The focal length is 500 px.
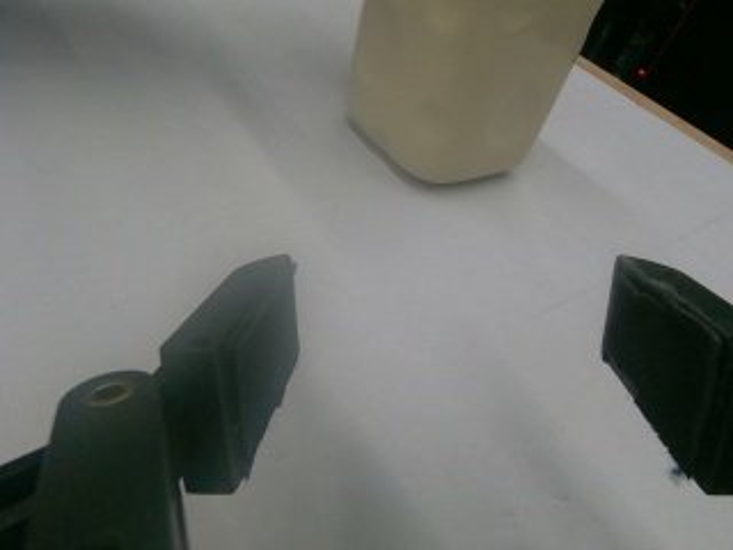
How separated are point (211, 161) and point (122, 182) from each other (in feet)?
0.118

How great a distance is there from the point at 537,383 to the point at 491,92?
0.118 m

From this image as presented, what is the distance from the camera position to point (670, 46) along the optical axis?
1.605 metres

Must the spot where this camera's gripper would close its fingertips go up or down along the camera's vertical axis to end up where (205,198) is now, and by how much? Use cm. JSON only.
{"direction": "up", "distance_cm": 3.6}

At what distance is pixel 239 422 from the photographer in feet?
0.247

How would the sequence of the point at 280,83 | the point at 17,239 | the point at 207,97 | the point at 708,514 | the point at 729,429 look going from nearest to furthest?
the point at 729,429
the point at 708,514
the point at 17,239
the point at 207,97
the point at 280,83

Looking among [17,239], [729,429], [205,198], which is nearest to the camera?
[729,429]

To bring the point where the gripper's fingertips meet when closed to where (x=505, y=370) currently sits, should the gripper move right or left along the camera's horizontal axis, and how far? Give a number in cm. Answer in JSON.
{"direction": "right", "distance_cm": 2.9}

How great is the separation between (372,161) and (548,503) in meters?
0.168

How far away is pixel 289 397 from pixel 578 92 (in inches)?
13.94

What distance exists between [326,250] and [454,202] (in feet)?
0.244

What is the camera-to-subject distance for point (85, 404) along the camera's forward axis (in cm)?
6.7

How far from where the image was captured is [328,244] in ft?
0.642

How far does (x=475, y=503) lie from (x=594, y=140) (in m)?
0.273

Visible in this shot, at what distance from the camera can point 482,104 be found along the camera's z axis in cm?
20.5

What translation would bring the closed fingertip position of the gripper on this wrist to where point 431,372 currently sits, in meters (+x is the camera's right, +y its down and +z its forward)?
(0.002, 0.025, 0.051)

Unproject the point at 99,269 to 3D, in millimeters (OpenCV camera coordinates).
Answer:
(-84, -2, 165)

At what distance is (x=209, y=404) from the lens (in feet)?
0.234

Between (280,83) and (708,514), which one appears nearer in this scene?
(708,514)

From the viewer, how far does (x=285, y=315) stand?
0.096 metres

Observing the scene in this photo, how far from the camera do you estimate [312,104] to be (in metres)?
0.271

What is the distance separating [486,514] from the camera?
0.132 m

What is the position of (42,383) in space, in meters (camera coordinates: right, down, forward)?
(-0.083, 0.028, 0.135)

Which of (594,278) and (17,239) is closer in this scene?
(17,239)

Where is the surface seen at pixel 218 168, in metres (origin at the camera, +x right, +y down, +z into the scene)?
(-0.061, -0.045, 0.214)

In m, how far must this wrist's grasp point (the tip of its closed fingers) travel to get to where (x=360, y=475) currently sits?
0.056

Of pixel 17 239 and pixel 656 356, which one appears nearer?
pixel 656 356
